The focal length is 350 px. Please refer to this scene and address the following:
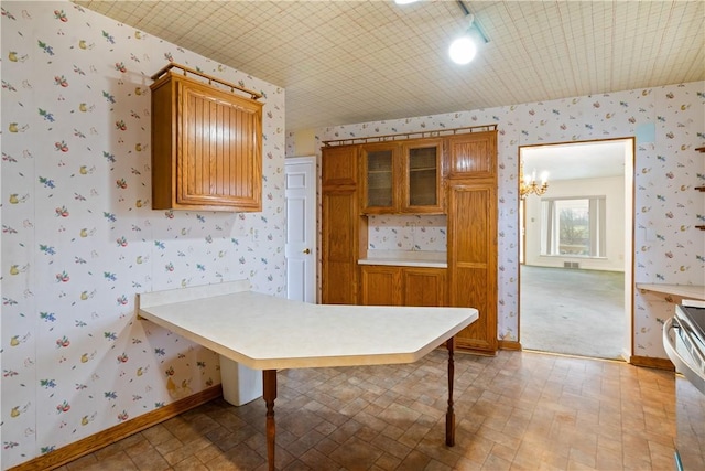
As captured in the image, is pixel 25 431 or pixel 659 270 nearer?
pixel 25 431

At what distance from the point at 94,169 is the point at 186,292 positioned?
92 centimetres

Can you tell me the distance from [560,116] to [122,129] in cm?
366

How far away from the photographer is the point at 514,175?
11.7 feet

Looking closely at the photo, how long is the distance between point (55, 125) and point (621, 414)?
384 cm

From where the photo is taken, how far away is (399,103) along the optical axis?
3.55 meters

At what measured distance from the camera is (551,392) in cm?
266

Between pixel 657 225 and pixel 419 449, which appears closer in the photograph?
pixel 419 449

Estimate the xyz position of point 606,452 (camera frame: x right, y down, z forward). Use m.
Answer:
(1.41, 1.20, 1.95)

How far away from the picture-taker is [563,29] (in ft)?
7.17

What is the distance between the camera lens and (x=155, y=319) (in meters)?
2.01

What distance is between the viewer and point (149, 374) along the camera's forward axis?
226cm

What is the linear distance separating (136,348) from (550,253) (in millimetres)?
10372

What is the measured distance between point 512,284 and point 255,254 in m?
2.54

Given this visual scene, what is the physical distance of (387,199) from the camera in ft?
12.5

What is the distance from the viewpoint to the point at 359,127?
4.32m

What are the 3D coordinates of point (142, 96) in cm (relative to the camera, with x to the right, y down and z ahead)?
(-133, -88, 223)

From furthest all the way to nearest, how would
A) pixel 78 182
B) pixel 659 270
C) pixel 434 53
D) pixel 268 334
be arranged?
pixel 659 270 → pixel 434 53 → pixel 78 182 → pixel 268 334

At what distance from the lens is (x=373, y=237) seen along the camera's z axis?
4.29m

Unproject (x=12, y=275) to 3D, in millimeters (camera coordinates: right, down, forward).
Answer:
(-1685, 197, 1746)

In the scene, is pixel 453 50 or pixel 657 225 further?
pixel 657 225

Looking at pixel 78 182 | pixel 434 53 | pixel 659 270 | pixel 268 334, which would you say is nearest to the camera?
pixel 268 334

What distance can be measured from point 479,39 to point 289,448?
9.02 ft
